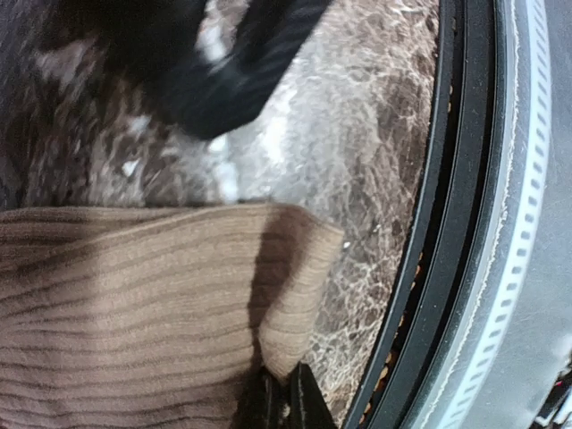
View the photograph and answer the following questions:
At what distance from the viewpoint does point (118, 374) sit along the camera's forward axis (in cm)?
7.7

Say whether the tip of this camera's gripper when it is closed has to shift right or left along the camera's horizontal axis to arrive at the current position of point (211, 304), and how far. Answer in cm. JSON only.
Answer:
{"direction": "left", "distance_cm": 2.1}

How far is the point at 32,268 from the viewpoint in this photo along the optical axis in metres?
0.065

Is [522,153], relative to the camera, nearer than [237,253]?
No

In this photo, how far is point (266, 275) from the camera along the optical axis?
0.289 ft

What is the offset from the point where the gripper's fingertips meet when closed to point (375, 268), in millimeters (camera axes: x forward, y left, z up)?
(18, -34, 32)

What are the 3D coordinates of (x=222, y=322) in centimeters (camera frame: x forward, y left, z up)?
(8.7, 1.6, -3.2)

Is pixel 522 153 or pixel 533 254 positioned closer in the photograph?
pixel 522 153

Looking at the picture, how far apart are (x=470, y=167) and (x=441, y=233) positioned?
0.113ft

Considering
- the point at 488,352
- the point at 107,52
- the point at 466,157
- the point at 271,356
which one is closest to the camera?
the point at 107,52

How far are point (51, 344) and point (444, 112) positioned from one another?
0.538ft

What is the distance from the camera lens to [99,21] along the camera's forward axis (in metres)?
0.062

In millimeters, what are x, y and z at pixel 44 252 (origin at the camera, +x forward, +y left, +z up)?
(66, 63, -10)

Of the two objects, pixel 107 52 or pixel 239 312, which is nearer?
pixel 107 52

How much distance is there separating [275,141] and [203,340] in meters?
0.063

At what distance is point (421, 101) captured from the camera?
0.104 m

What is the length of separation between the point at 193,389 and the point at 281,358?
0.106 ft

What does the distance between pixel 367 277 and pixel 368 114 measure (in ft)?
0.189

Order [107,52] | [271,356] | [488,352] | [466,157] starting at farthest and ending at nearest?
[488,352] → [466,157] → [271,356] → [107,52]

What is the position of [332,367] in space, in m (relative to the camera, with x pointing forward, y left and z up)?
(0.110, -0.021, -0.060)

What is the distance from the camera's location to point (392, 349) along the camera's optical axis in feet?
0.417

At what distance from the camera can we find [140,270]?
0.075 metres

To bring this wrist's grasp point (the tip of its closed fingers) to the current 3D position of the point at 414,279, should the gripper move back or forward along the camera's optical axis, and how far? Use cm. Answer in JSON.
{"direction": "forward", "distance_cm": 2.7}

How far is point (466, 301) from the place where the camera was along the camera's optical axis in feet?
0.443

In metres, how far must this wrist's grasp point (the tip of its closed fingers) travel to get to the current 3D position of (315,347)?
0.019

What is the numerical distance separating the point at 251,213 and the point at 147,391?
0.221ft

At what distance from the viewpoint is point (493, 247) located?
0.432 feet
